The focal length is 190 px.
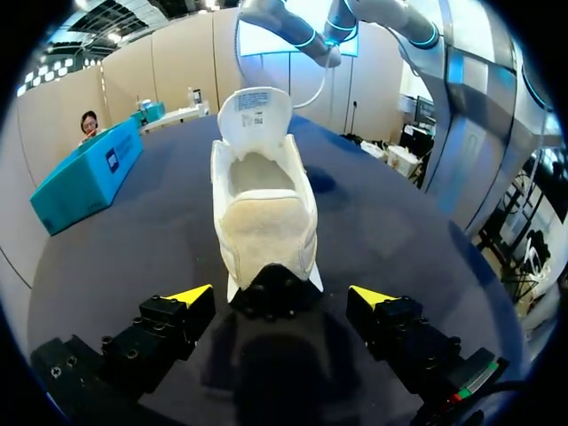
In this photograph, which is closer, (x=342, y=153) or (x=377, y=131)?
(x=342, y=153)

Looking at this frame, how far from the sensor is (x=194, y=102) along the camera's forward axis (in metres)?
1.471

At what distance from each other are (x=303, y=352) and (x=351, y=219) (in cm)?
18.7

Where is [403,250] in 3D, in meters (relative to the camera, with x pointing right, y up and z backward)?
(0.162, -0.045, -0.211)

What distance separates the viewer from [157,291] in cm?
16.9

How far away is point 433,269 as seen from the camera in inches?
7.28

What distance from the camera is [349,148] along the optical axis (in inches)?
17.57

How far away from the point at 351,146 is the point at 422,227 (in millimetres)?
301

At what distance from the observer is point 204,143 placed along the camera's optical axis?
0.489 metres

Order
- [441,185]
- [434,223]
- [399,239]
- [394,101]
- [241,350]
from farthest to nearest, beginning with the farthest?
[394,101], [441,185], [434,223], [399,239], [241,350]

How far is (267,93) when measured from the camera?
0.500 feet

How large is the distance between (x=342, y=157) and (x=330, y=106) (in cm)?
204.9

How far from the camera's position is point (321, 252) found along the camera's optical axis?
21.5 cm

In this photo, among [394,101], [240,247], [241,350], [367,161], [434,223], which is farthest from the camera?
[394,101]

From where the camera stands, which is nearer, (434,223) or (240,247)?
(240,247)

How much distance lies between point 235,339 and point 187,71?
2.342 m

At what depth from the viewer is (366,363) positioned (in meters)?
0.119

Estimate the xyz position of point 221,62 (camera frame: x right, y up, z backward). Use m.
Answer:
(-0.653, 1.661, -1.422)

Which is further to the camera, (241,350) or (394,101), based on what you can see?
(394,101)

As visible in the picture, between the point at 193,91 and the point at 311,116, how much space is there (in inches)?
55.09

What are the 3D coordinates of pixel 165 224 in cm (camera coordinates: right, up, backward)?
(-17.9, -1.0, -24.9)

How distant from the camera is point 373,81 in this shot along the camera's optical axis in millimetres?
1765

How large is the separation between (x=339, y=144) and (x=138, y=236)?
0.503 m
